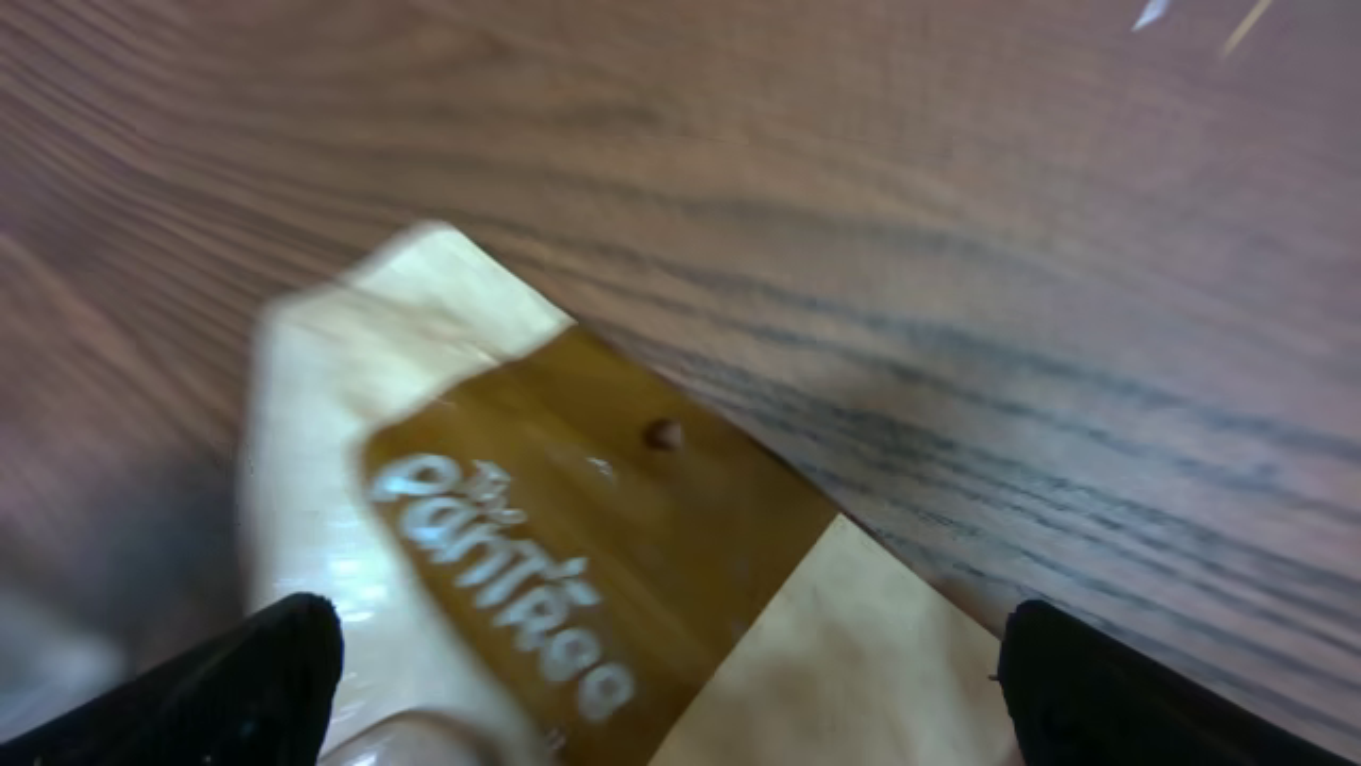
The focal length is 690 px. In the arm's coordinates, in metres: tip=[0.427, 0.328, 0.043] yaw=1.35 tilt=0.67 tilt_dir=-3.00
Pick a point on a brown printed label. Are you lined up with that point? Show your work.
Brown printed label: pixel (607, 528)
Spot straight below the gripper: (735, 595)
Error right in the picture ≈ -0.026 m
Error up in the picture ≈ 0.013 m
Picture right, in the arm's axes = (cos(yaw), sin(yaw)) = (cos(1.35), sin(1.35)) = (0.219, 0.976)
Picture up, in the arm's axes = (-sin(yaw), cos(yaw)) = (-0.976, 0.219)
Move = error right · picture right + error up · picture up = -0.026 · (0.219, 0.976) + 0.013 · (-0.976, 0.219) = (-0.018, -0.023) m
New position = tip + move = (0.427, 0.328) + (-0.018, -0.023) = (0.409, 0.305) m
Distance to move = √((-0.018)² + (-0.023)²) = 0.029 m
Lined up (within 0.02 m)? 0.029 ≥ 0.02, so no
